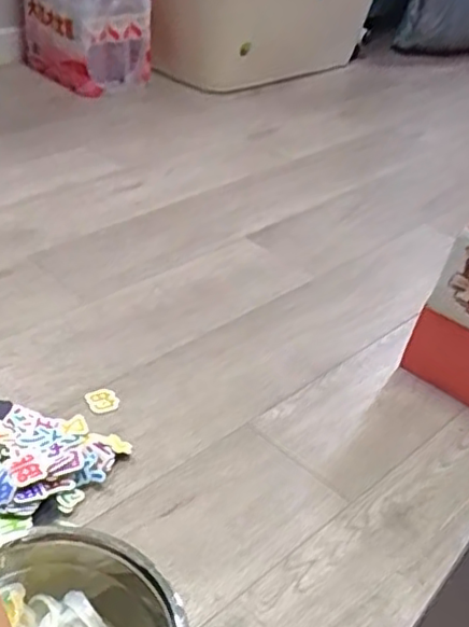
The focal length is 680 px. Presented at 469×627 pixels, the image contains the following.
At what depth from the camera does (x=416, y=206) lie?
4.257 ft

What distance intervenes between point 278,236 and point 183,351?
0.303m

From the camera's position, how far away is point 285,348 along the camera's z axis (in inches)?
36.02

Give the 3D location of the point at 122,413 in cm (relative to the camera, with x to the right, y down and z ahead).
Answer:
(-12.5, 11.2, 74.9)

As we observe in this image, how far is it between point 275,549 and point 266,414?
7.40 inches

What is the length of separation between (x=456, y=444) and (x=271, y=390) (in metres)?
0.216

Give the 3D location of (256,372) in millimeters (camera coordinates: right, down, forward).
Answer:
(26, 75, 854)

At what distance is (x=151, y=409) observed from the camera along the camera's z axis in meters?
0.766

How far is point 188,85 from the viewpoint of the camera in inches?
65.62

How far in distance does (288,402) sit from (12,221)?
57.7cm

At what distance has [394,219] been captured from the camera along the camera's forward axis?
1.270 m

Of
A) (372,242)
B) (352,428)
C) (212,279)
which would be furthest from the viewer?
(372,242)

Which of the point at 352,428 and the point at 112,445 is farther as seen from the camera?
the point at 352,428

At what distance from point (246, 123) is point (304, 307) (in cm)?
59.6

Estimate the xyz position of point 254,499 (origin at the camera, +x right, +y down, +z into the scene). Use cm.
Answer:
(2.0, 18.7, 67.7)

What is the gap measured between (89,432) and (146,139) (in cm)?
82.4

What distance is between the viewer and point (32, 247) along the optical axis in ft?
3.429

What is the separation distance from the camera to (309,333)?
0.959 metres

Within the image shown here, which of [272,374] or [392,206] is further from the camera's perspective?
[392,206]

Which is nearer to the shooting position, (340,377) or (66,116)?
(340,377)

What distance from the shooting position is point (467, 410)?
86.0 centimetres

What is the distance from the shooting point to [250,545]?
0.628 meters

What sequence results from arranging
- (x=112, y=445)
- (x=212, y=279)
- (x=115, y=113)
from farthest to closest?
(x=115, y=113)
(x=212, y=279)
(x=112, y=445)
